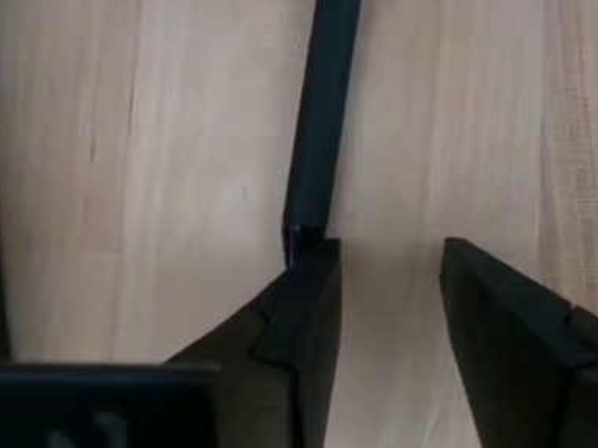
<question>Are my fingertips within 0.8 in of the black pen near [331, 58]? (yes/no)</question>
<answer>No.</answer>
